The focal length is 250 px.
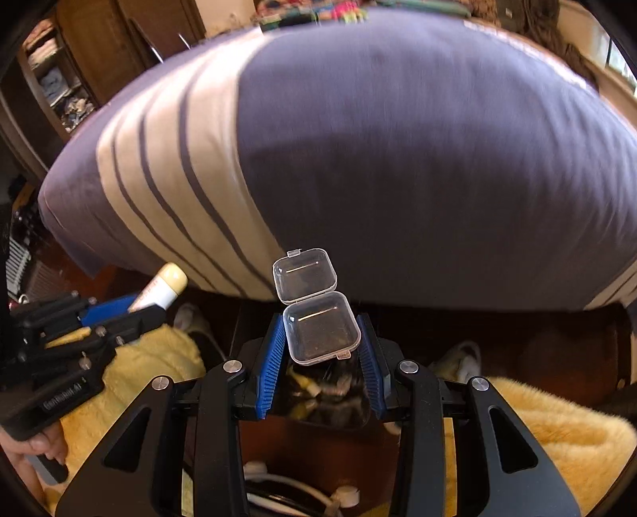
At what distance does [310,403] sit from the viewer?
1.417ft

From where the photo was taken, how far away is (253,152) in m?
0.131

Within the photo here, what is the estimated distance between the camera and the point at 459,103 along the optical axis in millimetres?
93

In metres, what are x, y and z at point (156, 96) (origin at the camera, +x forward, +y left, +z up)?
(0.144, 0.142, 0.146)

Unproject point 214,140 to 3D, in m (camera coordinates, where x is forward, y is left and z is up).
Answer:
(0.132, 0.065, 0.077)

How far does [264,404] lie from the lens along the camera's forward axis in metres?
0.068

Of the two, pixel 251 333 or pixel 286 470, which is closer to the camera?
pixel 251 333

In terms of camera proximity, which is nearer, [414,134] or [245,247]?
[414,134]

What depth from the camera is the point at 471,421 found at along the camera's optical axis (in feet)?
0.167

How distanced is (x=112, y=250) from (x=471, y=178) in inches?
17.14

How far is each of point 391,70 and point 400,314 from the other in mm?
464

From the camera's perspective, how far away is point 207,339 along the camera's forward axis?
48.4 cm

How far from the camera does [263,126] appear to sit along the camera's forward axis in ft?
0.401

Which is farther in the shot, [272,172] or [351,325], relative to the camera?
[272,172]

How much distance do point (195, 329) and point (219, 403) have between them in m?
0.499

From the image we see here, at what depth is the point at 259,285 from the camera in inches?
11.10

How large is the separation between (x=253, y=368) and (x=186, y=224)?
0.170 meters
